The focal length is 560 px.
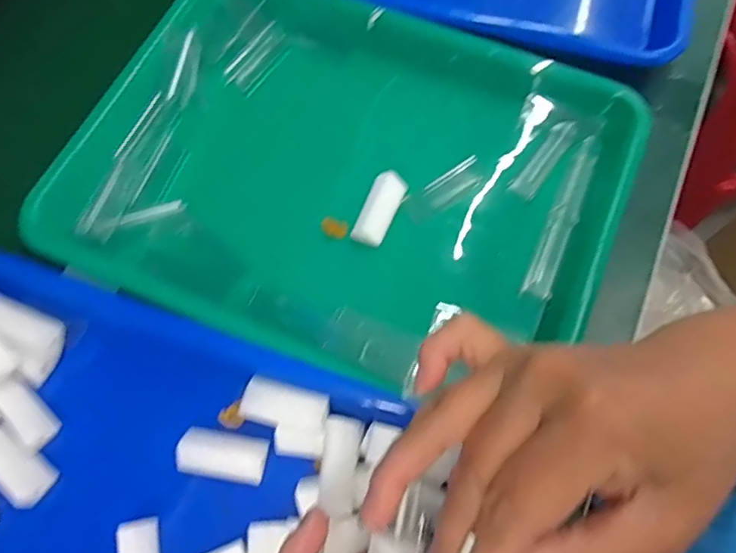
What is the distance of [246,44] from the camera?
1.295 ft

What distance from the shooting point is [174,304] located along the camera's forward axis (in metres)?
0.315

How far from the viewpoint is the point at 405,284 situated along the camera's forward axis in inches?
13.22

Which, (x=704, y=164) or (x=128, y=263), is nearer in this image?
(x=128, y=263)

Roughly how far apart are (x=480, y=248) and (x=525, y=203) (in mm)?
46

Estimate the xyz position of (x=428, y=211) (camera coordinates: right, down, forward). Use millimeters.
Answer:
(39, -42, 360)

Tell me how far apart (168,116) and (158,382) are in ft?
0.605

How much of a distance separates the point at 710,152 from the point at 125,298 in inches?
41.59

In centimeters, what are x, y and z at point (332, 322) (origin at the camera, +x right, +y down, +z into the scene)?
(-2.1, 2.7, 32.1)

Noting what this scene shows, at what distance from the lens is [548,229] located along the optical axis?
13.74 inches

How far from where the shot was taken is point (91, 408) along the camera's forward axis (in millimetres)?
316

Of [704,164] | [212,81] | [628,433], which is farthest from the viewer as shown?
[704,164]

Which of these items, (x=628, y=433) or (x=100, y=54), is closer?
(x=628, y=433)

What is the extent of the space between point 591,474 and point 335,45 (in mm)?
333

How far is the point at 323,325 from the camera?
320mm

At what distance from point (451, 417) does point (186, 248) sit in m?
0.219

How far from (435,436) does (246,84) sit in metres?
0.296

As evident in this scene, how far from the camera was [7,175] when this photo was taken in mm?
623

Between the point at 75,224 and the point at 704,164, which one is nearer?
the point at 75,224

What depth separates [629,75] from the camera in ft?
1.293

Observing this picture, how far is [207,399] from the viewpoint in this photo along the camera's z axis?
307mm

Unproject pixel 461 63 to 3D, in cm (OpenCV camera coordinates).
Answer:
(6.4, -14.7, 38.1)

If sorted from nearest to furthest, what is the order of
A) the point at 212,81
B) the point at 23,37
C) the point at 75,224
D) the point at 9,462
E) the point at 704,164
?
1. the point at 9,462
2. the point at 75,224
3. the point at 212,81
4. the point at 23,37
5. the point at 704,164
